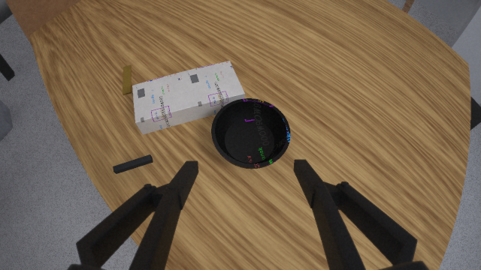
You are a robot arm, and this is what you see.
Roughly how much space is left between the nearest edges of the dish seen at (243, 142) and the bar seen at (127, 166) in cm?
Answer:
9
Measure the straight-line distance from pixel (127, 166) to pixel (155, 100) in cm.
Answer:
11
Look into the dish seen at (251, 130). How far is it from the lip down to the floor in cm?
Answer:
3
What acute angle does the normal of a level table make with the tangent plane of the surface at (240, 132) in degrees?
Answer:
90
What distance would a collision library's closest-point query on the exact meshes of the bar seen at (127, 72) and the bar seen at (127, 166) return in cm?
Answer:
13
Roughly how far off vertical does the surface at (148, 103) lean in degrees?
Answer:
90
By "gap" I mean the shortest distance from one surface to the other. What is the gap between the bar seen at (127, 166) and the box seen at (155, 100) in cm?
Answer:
4
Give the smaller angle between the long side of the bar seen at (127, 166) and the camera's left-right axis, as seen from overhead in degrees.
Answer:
21
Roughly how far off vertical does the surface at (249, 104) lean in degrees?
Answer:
17
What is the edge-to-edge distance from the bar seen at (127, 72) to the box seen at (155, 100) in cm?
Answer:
2
